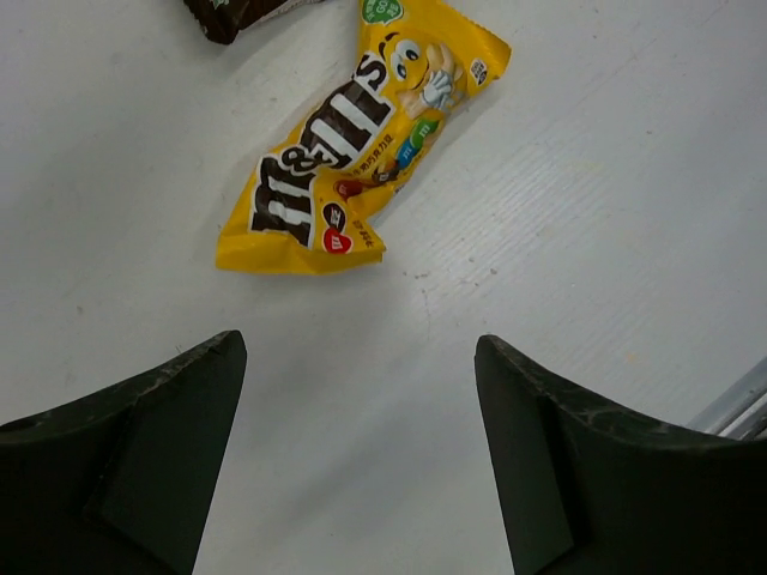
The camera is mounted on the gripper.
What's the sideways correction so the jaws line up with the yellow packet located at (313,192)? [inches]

Probably 0.7 inches to the left.

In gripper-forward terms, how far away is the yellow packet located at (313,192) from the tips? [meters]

0.062 meters more.

